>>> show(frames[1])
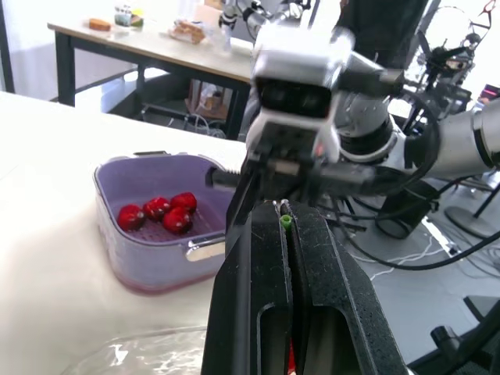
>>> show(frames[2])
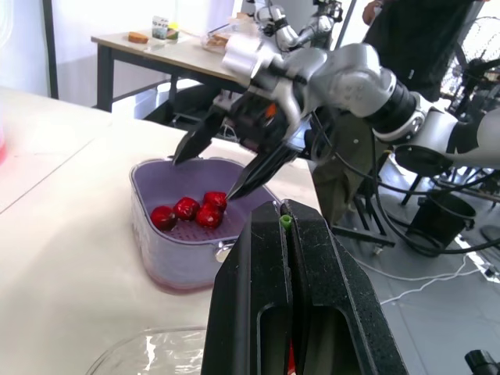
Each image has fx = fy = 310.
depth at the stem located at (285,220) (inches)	3
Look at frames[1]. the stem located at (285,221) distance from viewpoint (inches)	3
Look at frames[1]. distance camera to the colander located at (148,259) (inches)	10
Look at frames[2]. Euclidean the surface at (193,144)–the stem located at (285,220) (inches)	10
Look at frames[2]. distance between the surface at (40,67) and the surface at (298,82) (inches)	41
